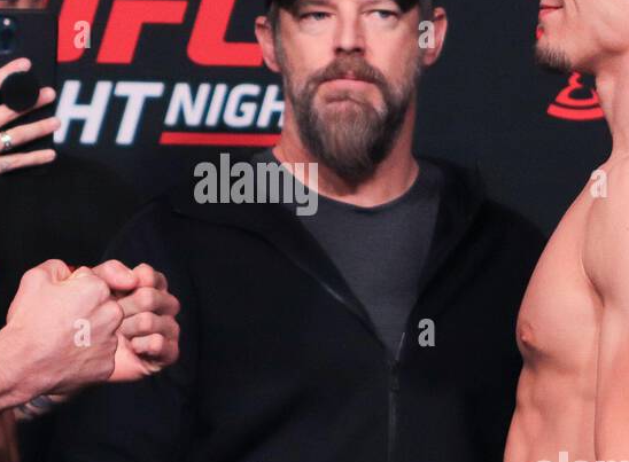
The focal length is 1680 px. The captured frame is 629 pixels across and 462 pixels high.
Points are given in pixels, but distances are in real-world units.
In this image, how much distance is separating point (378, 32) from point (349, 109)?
6.5 inches

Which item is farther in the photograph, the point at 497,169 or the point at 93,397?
the point at 497,169

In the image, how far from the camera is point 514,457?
2.15 m

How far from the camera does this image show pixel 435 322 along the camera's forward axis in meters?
2.47

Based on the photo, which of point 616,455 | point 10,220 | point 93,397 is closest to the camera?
point 616,455

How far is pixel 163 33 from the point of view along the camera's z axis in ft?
10.4

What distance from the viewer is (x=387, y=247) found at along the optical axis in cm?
255

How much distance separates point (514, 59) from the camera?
321 cm

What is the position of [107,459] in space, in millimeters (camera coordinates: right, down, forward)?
(-303, 334, 2443)

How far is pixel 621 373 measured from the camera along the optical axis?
1878 millimetres

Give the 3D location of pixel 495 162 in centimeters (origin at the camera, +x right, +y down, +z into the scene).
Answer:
(34, -13, 319)

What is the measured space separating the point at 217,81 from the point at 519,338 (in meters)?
1.20

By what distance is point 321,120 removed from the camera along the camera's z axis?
8.36 feet

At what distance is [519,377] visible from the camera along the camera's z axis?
95.7 inches

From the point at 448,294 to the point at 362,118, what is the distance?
295mm

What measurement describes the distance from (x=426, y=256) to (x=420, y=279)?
0.05 meters

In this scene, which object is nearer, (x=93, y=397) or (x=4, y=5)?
(x=93, y=397)

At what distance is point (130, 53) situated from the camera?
10.5ft

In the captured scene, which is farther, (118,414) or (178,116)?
(178,116)

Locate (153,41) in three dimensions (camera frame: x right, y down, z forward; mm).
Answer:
(-307, -360, 3184)

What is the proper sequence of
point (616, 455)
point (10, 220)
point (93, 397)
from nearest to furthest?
point (616, 455) < point (93, 397) < point (10, 220)

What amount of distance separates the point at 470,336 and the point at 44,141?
995mm

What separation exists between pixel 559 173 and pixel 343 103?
78cm
